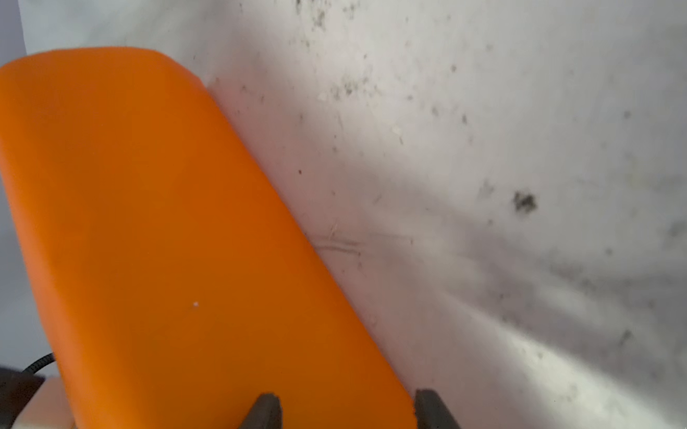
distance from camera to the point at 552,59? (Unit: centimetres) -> Roughly 8.4cm.
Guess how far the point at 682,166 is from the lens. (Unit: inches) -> Roughly 2.9in.
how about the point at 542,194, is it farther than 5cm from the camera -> Yep.
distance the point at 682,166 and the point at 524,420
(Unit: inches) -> Roughly 3.2in.
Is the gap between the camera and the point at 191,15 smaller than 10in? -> Yep.
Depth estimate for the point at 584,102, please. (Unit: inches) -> Roughly 3.2in.
